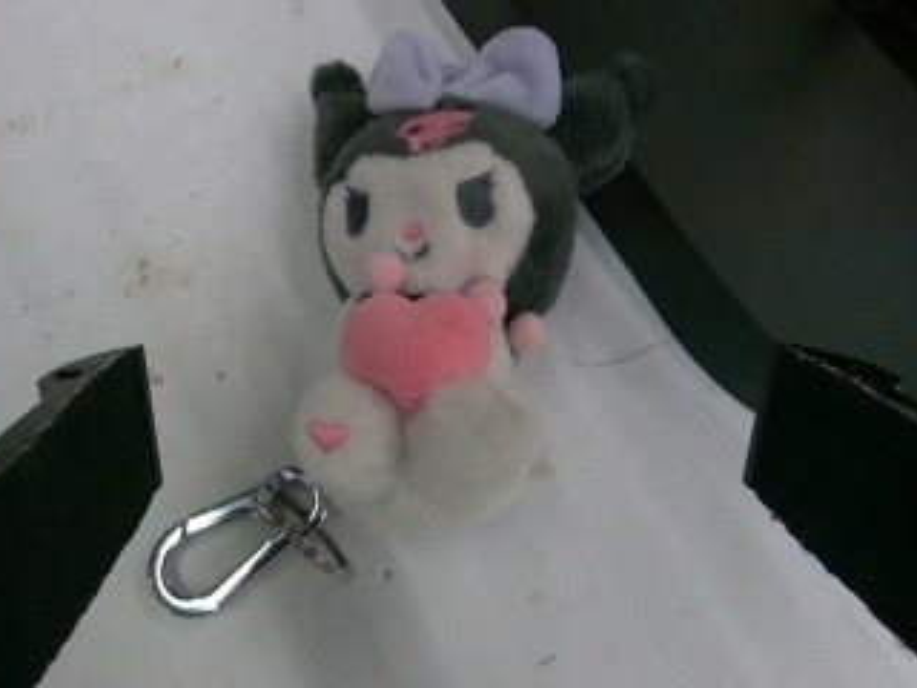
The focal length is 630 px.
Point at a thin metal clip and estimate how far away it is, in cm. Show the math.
Location: (265, 503)
Opposite edges: (151, 568), (325, 519)
Apparent size = √((325 - 151)² + (568 - 519)²) = 181 px
Physical size ≈ 4.4 cm
Depth = focal length · physical size / apparent size = 630 · 4.4 / 181 = 15.3 cm
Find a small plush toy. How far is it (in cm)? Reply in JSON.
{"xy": [462, 150], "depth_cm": 13.4}
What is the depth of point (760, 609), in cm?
16.0
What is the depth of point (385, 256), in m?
0.133
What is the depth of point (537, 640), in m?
0.155
